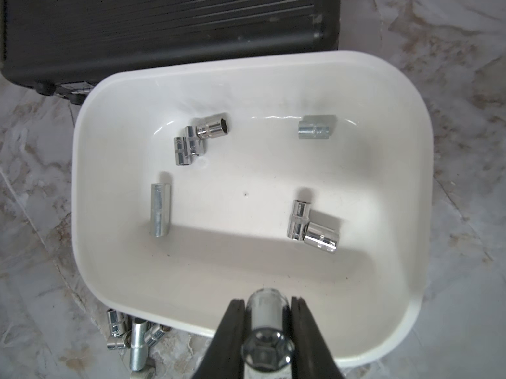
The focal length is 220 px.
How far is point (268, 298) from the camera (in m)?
0.08
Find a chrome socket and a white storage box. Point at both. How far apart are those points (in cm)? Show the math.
Chrome socket: pixel (267, 350), depth ≈ 7.0 cm
White storage box: pixel (77, 181), depth ≈ 17.3 cm
Difference in the image plane ≈ 15.9 cm
Depth difference = 17.3 - 7.0 = 10.3 cm
Total distance = √(difference in the image plane² + depth difference²) = √(15.9² + 10.3²) = 18.9 cm
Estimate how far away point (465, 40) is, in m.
0.16
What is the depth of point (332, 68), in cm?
12.7
